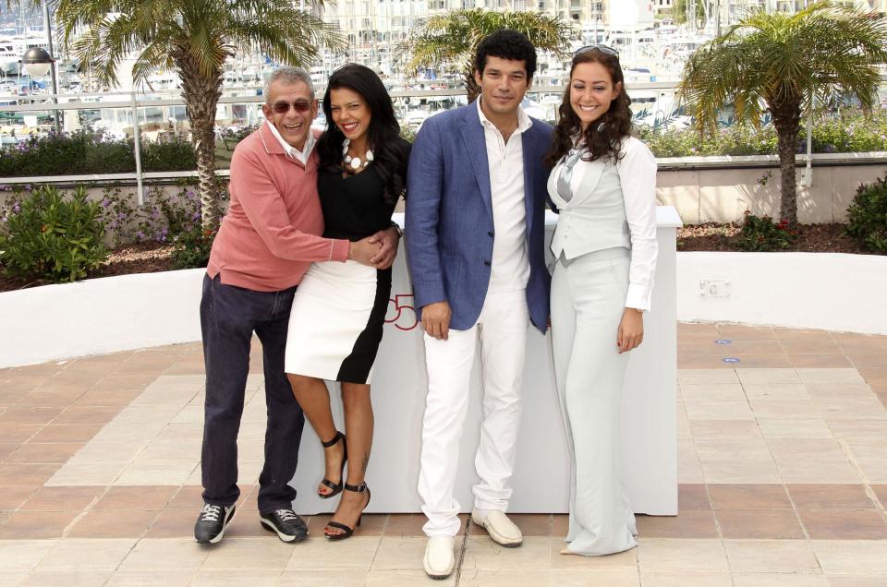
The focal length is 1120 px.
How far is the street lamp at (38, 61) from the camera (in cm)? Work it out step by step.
Endpoints: (21, 61), (52, 61)
True size ≈ 29.2 cm
Apparent size = 52 − 21 = 31 px
Depth = focal length × true size / apparent size = 1120 × 29.2 / 31 = 1055.0 cm
